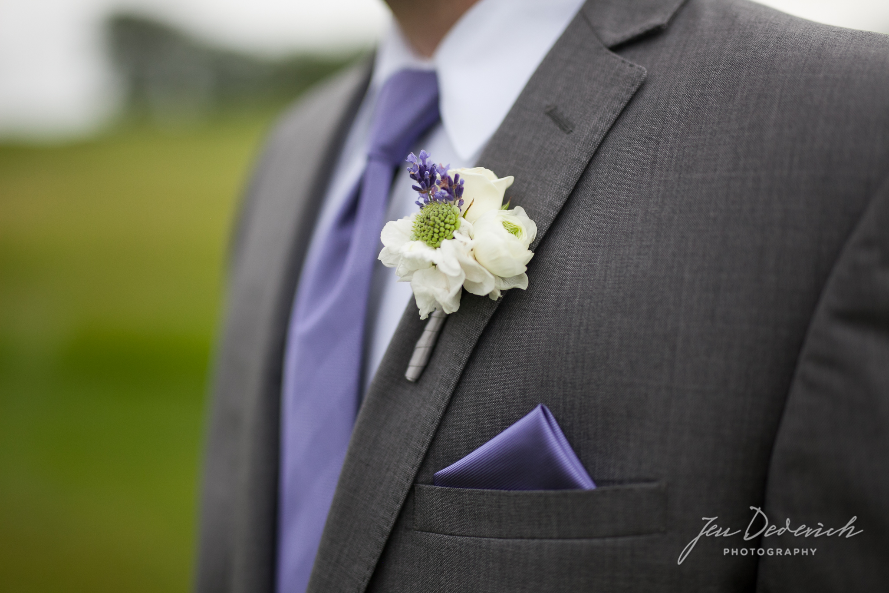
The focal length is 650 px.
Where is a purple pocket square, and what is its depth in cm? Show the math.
Location: (521, 461)
Opposite edges: (436, 473), (574, 453)
Span in the image = sqrt((574 - 436)^2 + (473 - 453)^2) = 139 px
Physical span: about 5.4 cm
Distance = focal length * physical span / span in the image = 650 * 5.4 / 139 = 25.3 cm
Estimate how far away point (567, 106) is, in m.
0.28
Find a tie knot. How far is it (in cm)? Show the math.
Location: (403, 114)
Opposite edges: (379, 160), (425, 70)
Span in the image = sqrt((425 - 379)^2 + (160 - 70)^2) = 101 px
Physical span: about 5.5 cm
Distance = focal length * physical span / span in the image = 650 * 5.5 / 101 = 35.4 cm
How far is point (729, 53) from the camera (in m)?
0.27
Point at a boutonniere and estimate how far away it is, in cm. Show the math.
Location: (456, 244)
Opposite edges: (415, 379), (479, 168)
Span in the image = sqrt((479 - 415)^2 + (379 - 168)^2) = 220 px
Physical span: about 8.7 cm
Distance = focal length * physical span / span in the image = 650 * 8.7 / 220 = 25.7 cm
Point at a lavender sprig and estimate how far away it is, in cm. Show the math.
Location: (434, 181)
Opposite edges: (407, 157), (461, 206)
Span in the image = sqrt((461 - 407)^2 + (206 - 157)^2) = 73 px
Physical span: about 2.9 cm
Distance = focal length * physical span / span in the image = 650 * 2.9 / 73 = 25.8 cm
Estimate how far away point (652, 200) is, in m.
0.26
